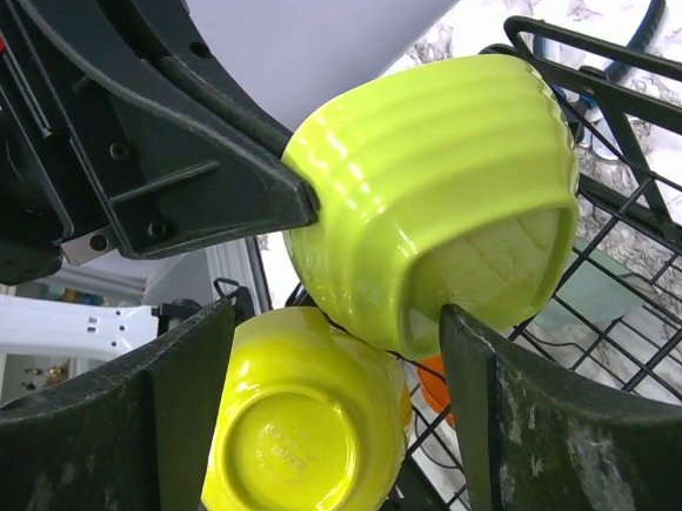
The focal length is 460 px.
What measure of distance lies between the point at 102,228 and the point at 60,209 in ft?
0.05

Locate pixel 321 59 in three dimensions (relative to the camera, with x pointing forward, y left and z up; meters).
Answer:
(0.640, 0.027, 0.274)

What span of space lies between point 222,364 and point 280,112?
23.97 inches

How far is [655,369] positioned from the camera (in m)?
0.34

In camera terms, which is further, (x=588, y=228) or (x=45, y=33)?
(x=588, y=228)

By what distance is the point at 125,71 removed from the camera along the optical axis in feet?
0.47

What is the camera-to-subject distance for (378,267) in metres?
0.13

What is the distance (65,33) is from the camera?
5.44 inches

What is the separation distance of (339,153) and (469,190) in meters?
0.04

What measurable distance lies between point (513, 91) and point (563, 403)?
0.320 feet

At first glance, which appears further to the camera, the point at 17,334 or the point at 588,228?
the point at 17,334

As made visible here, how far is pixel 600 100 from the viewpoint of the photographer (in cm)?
17.8

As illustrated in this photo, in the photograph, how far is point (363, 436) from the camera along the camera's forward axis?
188mm

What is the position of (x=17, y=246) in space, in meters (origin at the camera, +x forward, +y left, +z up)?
(0.249, 0.174, 0.005)

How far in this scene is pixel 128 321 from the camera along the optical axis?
0.51 m

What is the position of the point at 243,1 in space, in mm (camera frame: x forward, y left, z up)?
(555, 118, 308)

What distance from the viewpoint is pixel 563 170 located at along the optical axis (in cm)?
13.1

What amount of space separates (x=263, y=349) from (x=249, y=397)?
0.02 meters

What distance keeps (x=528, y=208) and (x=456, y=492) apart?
1.129 ft

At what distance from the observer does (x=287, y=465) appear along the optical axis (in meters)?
0.19

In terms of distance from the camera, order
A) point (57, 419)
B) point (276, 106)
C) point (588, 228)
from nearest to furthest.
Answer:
point (57, 419)
point (588, 228)
point (276, 106)

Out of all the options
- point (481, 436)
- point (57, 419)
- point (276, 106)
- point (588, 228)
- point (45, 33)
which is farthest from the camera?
point (276, 106)

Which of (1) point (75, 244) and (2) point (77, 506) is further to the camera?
(1) point (75, 244)
